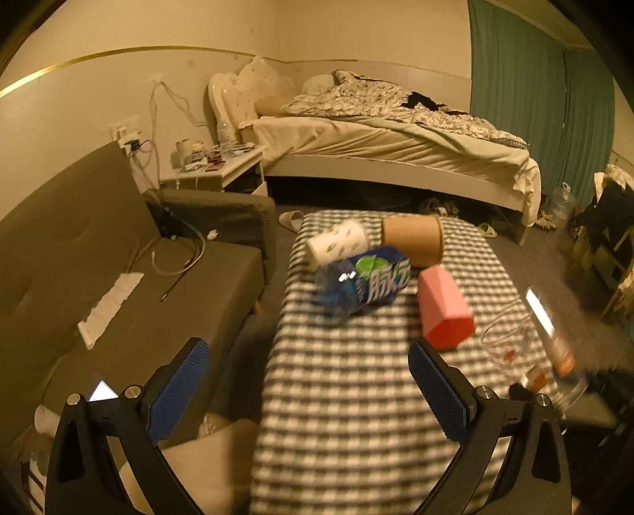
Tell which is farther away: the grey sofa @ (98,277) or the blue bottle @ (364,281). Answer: the grey sofa
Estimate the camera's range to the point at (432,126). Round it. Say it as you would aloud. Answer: one hundred five centimetres
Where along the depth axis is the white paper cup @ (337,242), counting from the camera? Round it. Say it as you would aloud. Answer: thirty-three centimetres
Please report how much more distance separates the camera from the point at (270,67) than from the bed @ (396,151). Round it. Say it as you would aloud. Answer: forty-five centimetres
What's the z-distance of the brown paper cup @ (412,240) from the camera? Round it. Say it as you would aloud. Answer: thirty-two centimetres
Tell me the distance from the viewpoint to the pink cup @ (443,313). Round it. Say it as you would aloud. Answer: twenty-three centimetres
